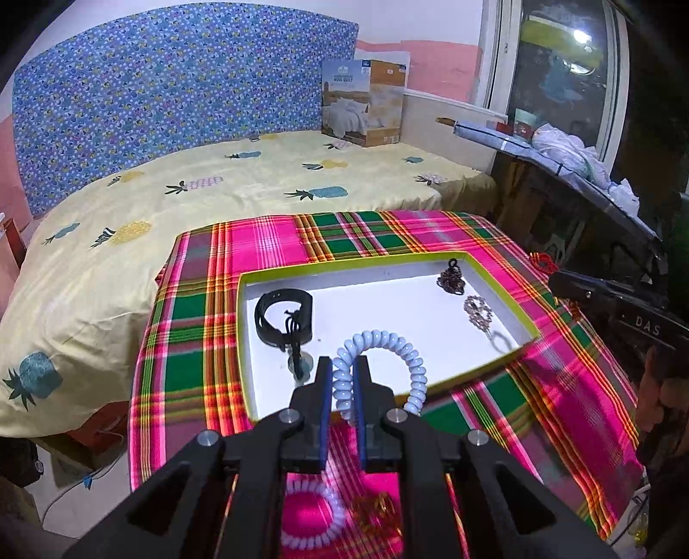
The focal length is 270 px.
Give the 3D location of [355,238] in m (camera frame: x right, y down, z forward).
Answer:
(0.021, -0.081, 0.370)

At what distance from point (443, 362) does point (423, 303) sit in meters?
0.078

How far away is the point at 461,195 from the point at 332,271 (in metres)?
0.836

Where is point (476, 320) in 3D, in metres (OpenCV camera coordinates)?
(0.149, 0.027, 0.265)

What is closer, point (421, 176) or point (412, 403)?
point (412, 403)

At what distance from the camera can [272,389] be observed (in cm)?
19.1

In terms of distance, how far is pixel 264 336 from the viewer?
219 millimetres

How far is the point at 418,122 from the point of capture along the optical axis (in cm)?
123.7

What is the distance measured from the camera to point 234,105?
994 mm

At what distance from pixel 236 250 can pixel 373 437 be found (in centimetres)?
30.8

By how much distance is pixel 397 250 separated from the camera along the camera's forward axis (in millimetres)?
358

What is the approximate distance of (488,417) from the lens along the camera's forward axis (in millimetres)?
185

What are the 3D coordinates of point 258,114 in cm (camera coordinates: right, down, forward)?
(-43.7, -96.3, 111.7)

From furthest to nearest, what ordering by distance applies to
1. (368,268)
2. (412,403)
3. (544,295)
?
1. (544,295)
2. (368,268)
3. (412,403)

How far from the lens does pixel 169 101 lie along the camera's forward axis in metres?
0.761

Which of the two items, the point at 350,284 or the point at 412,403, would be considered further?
the point at 350,284

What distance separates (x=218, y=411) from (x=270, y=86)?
1.504 meters

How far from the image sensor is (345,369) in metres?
0.118

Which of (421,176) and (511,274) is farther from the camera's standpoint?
(421,176)

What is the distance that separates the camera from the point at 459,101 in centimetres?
101.4

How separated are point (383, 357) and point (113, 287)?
460 mm

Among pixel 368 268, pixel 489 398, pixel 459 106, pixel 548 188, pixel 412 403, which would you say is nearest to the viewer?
pixel 412 403

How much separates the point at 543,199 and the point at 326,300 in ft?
4.333
